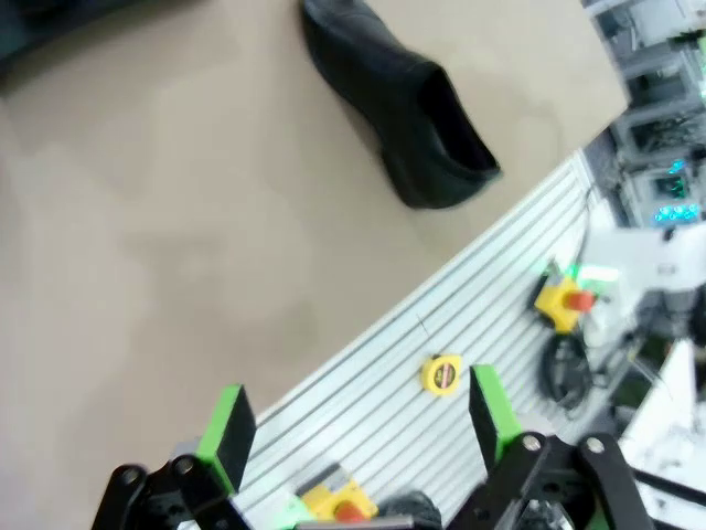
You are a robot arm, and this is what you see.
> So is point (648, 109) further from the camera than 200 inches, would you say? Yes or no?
no
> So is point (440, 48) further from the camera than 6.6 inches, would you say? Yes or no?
yes
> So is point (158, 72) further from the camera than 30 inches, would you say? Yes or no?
no
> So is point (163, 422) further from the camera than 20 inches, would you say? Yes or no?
no
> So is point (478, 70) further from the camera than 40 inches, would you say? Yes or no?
no
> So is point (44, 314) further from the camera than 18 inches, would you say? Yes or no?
no
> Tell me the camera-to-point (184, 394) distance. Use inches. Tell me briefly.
In camera coordinates, point (184, 394) has a depth of 12.2 inches.
